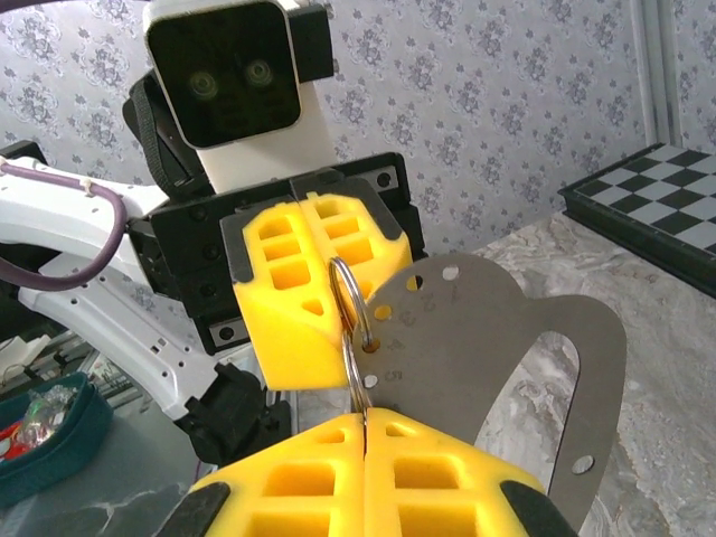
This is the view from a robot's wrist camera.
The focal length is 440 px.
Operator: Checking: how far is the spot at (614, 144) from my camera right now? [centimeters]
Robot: about 76.2 cm
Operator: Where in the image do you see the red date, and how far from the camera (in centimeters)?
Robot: red date not visible
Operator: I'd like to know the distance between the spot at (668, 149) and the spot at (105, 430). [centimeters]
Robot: about 102.6 cm
